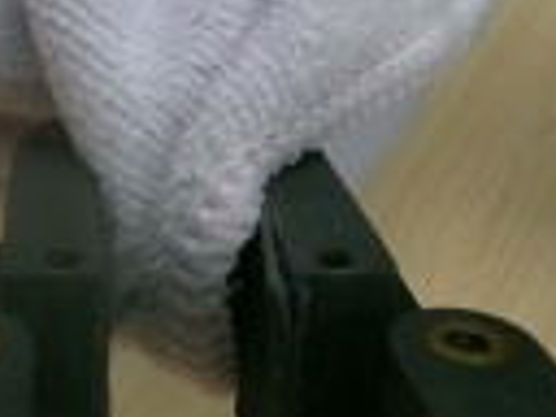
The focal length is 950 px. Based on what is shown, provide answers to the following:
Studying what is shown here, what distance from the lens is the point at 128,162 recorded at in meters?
0.092

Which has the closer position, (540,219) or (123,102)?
(123,102)

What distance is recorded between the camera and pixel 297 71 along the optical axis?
0.096 m

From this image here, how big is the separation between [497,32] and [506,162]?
0.320 feet

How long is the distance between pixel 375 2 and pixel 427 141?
323 mm

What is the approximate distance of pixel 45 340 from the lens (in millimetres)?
76

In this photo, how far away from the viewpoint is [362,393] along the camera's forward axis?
0.083m

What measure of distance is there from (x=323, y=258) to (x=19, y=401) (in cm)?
3.1

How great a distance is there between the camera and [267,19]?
9.6 cm

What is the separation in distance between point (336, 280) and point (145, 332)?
2.6cm

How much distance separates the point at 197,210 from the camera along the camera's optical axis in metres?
0.092

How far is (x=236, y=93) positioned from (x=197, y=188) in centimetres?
1.0

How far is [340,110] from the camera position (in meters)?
0.100

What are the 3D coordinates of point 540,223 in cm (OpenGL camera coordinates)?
(10.2, -0.5, -41.4)

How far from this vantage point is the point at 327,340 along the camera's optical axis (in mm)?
81

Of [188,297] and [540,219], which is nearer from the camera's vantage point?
[188,297]

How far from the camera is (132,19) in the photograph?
92mm

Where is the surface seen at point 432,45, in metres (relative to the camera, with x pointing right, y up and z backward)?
(0.016, 0.018, -0.105)

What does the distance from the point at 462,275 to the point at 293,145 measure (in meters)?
0.287

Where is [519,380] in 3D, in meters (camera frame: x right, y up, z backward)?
(0.016, -0.012, -0.072)
